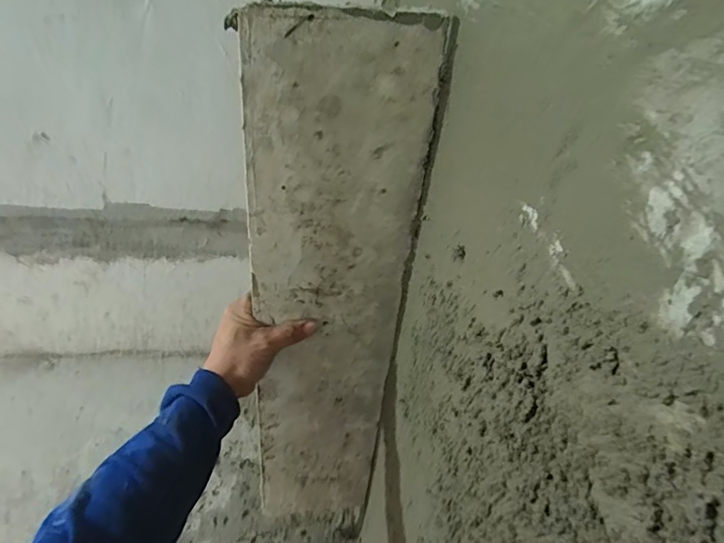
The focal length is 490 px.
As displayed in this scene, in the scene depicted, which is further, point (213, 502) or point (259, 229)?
point (213, 502)

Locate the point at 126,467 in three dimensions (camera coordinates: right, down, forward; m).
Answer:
(-0.192, 0.160, 0.386)

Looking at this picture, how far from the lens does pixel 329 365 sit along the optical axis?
0.559 m

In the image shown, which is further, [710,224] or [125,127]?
[125,127]

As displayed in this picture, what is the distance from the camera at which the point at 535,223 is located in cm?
24.8

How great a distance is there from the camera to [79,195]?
773mm

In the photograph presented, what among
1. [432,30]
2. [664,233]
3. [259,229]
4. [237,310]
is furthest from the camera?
[237,310]

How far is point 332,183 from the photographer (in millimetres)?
432

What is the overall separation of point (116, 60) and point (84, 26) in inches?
2.05

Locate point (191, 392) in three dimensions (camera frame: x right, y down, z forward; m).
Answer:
(-0.161, 0.114, 0.451)

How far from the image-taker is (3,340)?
0.990m

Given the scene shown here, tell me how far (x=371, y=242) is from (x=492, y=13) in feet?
0.717

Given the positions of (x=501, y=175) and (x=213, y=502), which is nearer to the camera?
(x=501, y=175)

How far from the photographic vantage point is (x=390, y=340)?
553 mm

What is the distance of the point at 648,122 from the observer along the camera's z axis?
6.87 inches

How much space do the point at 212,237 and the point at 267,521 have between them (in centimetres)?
49.1

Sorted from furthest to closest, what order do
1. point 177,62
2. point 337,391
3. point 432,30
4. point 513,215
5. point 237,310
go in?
point 177,62, point 337,391, point 237,310, point 432,30, point 513,215

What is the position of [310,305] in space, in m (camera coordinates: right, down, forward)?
(-0.054, 0.035, 0.504)

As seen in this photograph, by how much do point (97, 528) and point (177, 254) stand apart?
1.916 feet

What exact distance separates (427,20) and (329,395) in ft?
1.353

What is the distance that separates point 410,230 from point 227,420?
25.3cm

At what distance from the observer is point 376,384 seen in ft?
1.958

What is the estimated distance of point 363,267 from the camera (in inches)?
19.34
